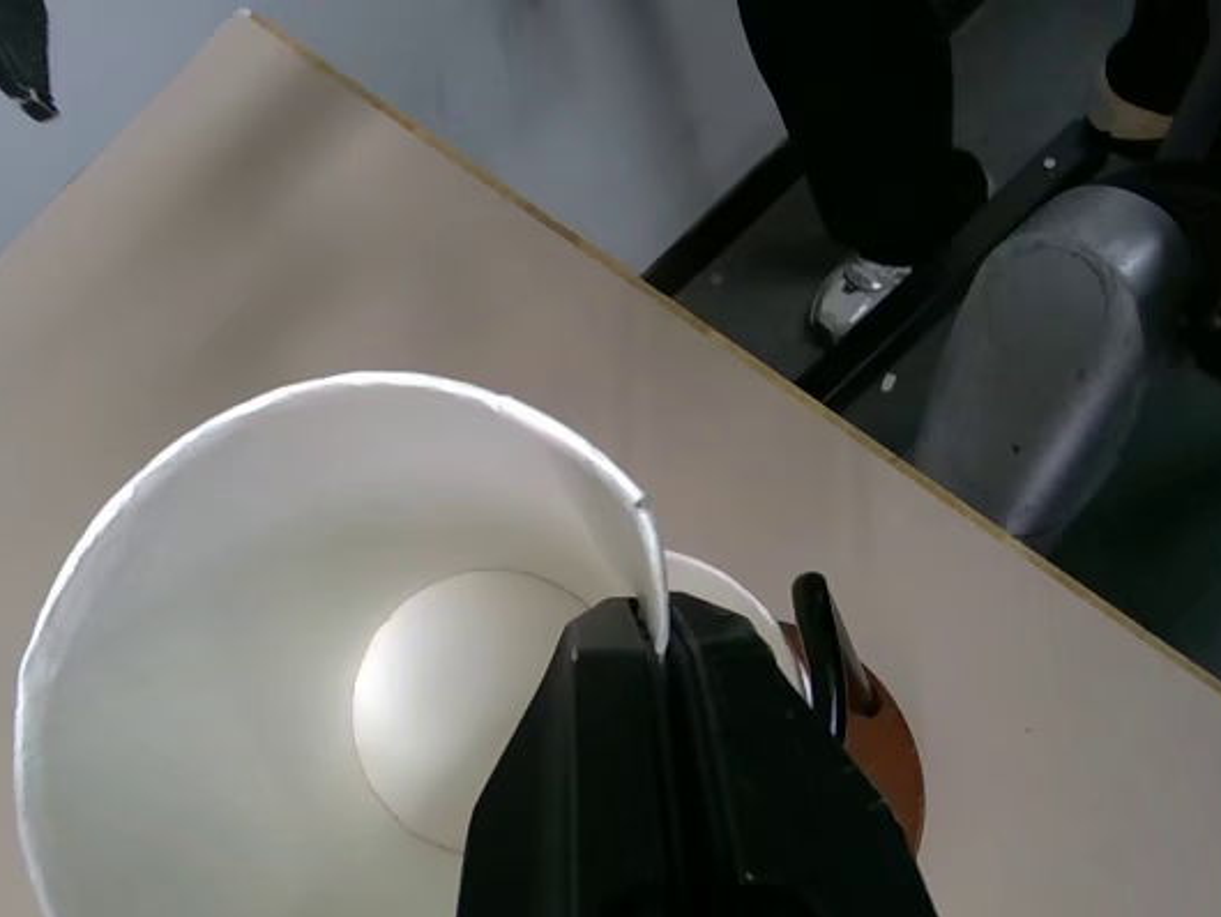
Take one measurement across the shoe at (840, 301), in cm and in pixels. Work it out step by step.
Real size ≈ 9.4 cm
Endpoints: (813, 330), (879, 263)
Apparent size = √((879 - 813)² + (330 - 263)²) = 94 px
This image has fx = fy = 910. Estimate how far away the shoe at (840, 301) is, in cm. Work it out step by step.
Distance = focal length × real size / apparent size = 910 × 9.4 / 94 = 91.0 cm
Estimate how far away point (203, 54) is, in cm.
53.3
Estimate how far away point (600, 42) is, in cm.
90.9
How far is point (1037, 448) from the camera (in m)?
0.45
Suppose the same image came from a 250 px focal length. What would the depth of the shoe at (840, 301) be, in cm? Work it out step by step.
Distance = focal length × real size / apparent size = 250 × 9.4 / 94 = 25.0 cm
